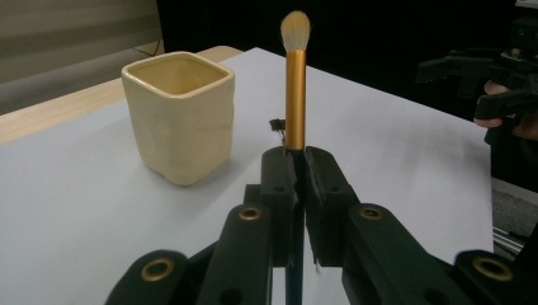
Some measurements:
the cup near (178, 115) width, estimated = 9.8 cm
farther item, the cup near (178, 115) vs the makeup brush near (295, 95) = The cup
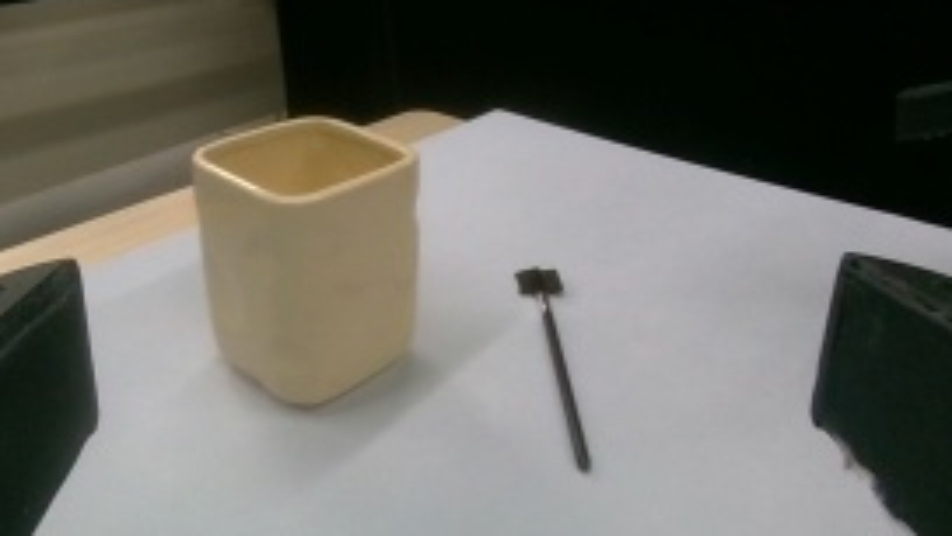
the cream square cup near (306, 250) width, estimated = 9.5 cm
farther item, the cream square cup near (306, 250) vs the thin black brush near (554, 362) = The thin black brush
